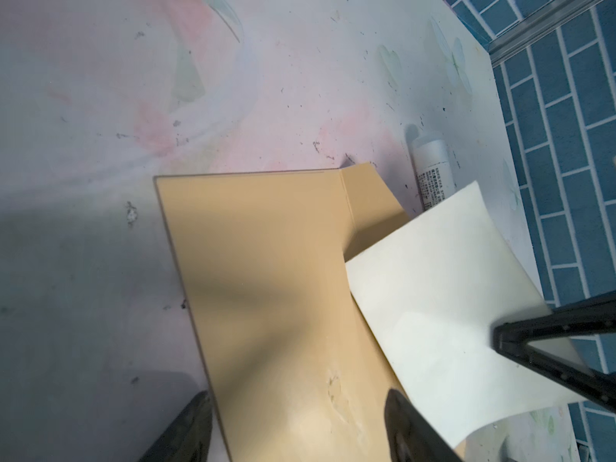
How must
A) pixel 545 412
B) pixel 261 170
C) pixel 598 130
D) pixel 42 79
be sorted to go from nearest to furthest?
pixel 42 79, pixel 261 170, pixel 545 412, pixel 598 130

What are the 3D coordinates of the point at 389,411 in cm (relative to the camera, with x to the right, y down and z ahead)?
(2.7, 5.6, 8.3)

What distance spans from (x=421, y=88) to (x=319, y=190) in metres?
0.208

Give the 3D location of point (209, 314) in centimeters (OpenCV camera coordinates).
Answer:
(-4.0, 3.2, 10.1)

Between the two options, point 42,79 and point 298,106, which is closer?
point 42,79

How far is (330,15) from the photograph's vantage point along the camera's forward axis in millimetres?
206

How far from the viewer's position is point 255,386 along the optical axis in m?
0.105

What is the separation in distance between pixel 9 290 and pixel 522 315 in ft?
0.779

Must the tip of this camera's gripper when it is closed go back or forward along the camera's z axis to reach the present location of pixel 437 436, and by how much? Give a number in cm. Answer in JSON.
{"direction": "back", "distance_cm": 2.1}

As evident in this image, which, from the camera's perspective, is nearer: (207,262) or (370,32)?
(207,262)

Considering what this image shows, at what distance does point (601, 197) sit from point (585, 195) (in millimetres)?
20

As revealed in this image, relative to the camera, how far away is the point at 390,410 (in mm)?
82

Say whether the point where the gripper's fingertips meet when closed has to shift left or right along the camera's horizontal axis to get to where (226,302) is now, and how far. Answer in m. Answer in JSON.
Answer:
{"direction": "left", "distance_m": 0.030}

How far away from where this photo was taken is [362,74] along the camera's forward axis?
21.8 centimetres

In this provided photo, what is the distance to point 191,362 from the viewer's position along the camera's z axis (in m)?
0.093

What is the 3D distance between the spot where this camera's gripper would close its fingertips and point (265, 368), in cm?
2.5

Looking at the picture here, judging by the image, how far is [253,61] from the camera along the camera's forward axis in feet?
0.483

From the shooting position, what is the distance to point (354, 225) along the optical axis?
0.554ft

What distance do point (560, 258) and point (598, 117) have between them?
0.228 m

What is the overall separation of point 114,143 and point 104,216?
0.026 metres

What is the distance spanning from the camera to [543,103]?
0.530m

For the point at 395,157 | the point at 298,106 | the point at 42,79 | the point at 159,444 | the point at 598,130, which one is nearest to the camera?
the point at 159,444

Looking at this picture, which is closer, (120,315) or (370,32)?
(120,315)

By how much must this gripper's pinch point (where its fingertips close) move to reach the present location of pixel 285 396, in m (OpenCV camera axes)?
(-0.005, 0.012, 0.023)

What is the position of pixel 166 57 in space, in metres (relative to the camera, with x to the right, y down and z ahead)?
(-0.062, -0.070, 0.116)

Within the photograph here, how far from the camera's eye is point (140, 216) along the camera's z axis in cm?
9.5

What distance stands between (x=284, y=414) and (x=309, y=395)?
15mm
